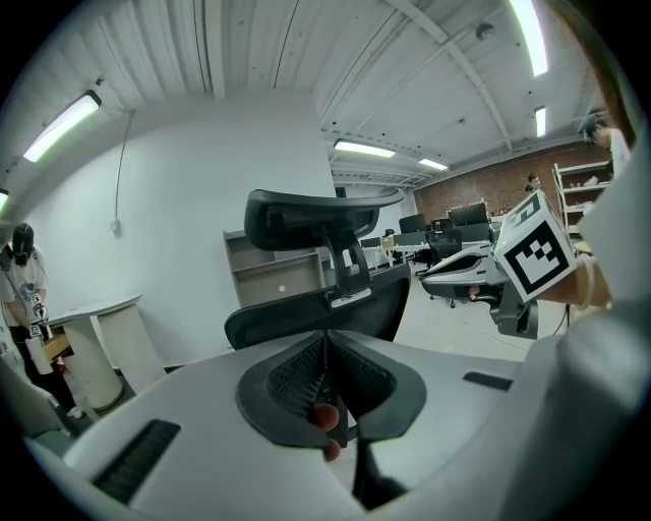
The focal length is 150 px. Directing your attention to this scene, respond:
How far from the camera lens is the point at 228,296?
1007mm

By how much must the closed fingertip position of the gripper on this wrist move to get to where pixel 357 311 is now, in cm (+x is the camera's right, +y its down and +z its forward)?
(7.3, 7.8, 25.0)

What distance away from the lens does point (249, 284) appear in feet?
3.460

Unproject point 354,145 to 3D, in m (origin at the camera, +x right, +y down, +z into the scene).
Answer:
(0.433, -1.646, 1.904)

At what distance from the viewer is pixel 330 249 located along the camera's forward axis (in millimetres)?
277

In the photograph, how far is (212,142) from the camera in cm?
92.1

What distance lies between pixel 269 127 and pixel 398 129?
93.88 inches

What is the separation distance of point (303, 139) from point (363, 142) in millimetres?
1221

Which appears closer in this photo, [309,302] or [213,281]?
[309,302]

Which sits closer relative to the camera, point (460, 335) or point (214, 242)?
point (214, 242)

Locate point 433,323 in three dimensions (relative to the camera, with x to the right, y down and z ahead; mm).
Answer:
(1265, 751, 1479)

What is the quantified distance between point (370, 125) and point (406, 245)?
2.357m

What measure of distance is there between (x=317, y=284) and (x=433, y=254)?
1.761 meters

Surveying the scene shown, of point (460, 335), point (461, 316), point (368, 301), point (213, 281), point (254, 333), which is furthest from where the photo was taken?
point (461, 316)

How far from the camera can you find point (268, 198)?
19.6cm

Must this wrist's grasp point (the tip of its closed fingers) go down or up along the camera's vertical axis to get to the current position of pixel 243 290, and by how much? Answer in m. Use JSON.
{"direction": "down", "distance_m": 0.182}

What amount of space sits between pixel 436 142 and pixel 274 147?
358.6 centimetres

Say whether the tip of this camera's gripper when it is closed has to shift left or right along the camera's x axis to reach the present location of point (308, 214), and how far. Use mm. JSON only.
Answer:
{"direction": "left", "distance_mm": 35}

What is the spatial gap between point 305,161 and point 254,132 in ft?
1.752

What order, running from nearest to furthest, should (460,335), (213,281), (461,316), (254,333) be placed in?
(254,333) < (213,281) < (460,335) < (461,316)

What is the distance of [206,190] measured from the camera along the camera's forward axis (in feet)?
3.097

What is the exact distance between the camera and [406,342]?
1.328 metres

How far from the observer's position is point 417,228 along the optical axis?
106.70 inches

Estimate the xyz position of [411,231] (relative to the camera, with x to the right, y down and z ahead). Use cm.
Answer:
(176.4, -54.8, 284.8)

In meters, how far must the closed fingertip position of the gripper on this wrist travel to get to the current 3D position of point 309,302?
0.179

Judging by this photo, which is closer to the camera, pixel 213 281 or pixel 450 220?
pixel 213 281

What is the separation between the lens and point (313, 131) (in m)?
1.274
